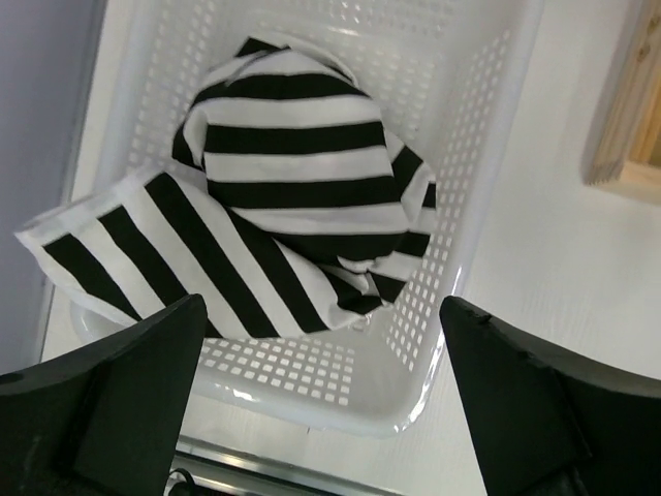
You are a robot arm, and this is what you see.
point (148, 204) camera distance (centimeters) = 27.3
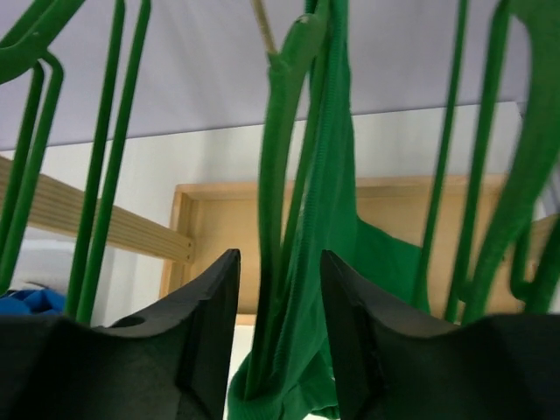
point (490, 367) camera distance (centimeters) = 3.3
